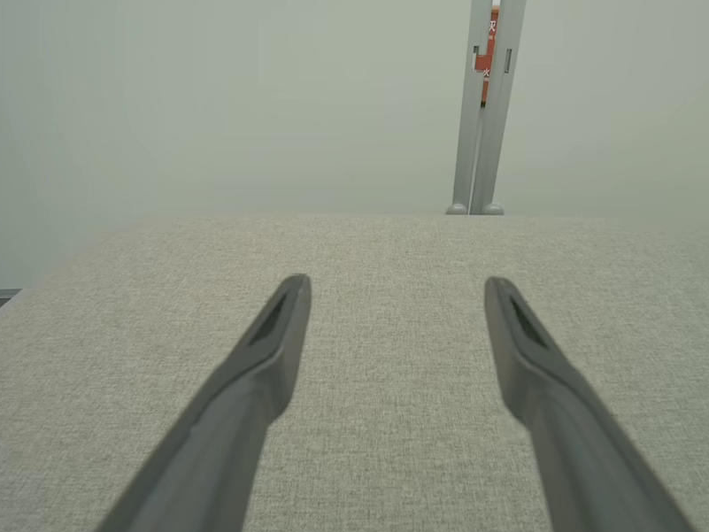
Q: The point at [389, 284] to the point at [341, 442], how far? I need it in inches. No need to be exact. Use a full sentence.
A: The vector from the point at [389, 284] to the point at [341, 442] has a length of 6 in.
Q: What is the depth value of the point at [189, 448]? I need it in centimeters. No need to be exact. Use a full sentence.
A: The camera sees the point at [189, 448] at a depth of 6 cm.
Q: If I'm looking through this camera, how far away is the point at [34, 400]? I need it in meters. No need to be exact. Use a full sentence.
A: In this image, the depth of the point at [34, 400] is roughly 0.26 m.
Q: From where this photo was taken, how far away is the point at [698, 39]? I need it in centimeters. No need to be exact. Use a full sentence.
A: The camera sees the point at [698, 39] at a depth of 63 cm.
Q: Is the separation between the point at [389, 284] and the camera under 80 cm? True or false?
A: True.
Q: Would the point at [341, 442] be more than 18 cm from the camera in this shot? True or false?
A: True.
